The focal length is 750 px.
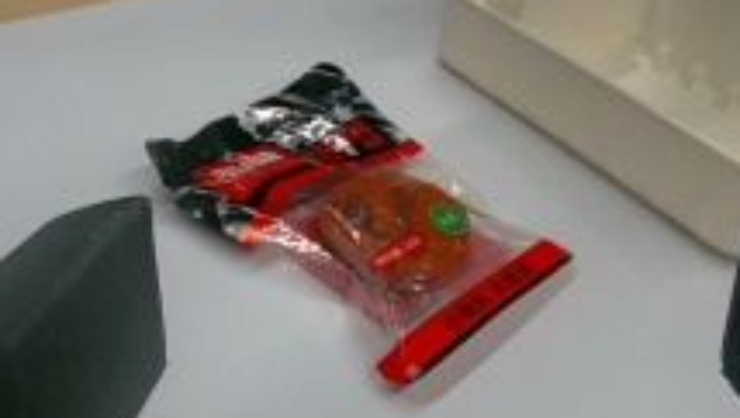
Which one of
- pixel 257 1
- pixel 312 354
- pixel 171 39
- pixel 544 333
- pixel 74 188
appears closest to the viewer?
pixel 312 354

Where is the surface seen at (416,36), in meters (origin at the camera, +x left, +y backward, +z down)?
(-0.029, -0.460, -0.103)

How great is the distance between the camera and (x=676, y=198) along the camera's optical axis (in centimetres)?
34.5

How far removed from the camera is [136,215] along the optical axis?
3.67 inches

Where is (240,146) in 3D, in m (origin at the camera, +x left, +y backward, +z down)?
(0.057, -0.340, -0.027)

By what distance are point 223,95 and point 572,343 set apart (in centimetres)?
21.0

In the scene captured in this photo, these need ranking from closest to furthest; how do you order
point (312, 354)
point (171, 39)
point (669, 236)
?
point (312, 354) < point (669, 236) < point (171, 39)

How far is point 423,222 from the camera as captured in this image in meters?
0.301

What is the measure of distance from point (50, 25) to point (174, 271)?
7.49 inches

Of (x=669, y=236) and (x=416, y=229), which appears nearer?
(x=416, y=229)

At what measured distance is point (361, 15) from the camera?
1.540 feet

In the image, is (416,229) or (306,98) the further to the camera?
(306,98)

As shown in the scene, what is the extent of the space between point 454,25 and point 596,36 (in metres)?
0.095

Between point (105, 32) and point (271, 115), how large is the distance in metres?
0.120

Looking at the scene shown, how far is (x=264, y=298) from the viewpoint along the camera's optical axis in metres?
0.286

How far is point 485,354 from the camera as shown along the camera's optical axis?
0.281m

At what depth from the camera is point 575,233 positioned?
1.127 feet

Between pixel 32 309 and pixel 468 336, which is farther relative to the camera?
pixel 468 336

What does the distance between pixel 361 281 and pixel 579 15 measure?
8.97 inches

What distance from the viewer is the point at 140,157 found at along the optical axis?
1.110ft

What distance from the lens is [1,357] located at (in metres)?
0.066

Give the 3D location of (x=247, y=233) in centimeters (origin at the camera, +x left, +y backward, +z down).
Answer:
(4.7, -29.4, 1.0)

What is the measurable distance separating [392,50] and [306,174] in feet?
0.514
